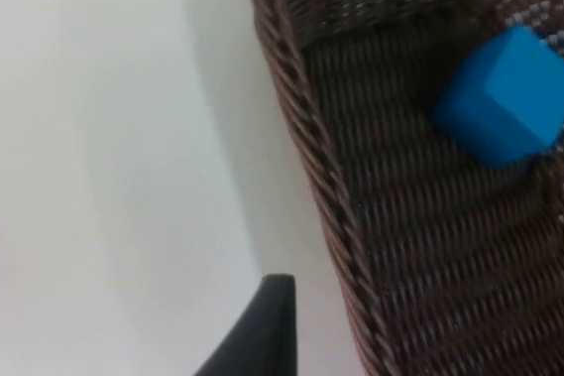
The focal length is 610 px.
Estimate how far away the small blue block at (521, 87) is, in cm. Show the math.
Physical size ≈ 6.9 cm
Edge pixels: (470, 150), (552, 50)
Size in the image = √((552 − 470)² + (150 − 50)²) = 129 px
Distance from the camera = focal length × physical size / size in the image = 610 × 6.9 / 129 = 32.6 cm
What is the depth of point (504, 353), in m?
0.33
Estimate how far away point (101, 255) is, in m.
0.30
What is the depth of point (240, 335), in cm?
11.9
